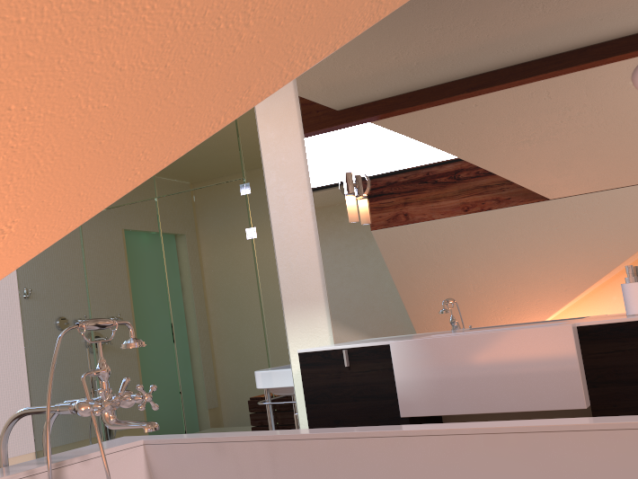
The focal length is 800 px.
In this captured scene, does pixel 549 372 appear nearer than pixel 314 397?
Yes

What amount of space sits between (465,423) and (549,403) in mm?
737

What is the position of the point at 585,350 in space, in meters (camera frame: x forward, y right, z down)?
(2.63, 0.86, 0.36)

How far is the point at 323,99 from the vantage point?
3513mm

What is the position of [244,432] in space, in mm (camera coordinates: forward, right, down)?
(2238, -211, 550)

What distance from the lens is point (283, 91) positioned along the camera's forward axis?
3.62 metres

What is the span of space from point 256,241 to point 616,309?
2.40 m

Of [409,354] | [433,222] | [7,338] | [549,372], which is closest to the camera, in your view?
[549,372]

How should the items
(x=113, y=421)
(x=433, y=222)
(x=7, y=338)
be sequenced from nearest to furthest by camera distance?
(x=113, y=421), (x=433, y=222), (x=7, y=338)

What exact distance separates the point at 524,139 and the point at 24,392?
4101 millimetres

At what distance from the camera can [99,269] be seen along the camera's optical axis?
5.38 meters

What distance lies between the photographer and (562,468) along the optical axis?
179 cm

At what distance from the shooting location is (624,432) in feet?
5.70

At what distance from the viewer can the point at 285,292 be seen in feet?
11.6

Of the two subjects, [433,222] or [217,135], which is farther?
[217,135]

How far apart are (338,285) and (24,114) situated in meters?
2.77

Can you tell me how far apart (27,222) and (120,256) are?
4.59 m

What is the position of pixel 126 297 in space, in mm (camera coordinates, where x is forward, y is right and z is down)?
(5264, -1293, 385)

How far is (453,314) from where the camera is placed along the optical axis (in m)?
3.19

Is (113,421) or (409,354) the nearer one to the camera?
(113,421)

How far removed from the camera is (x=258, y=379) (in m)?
3.79

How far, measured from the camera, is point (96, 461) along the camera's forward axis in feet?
7.02

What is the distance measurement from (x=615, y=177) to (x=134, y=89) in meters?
2.54
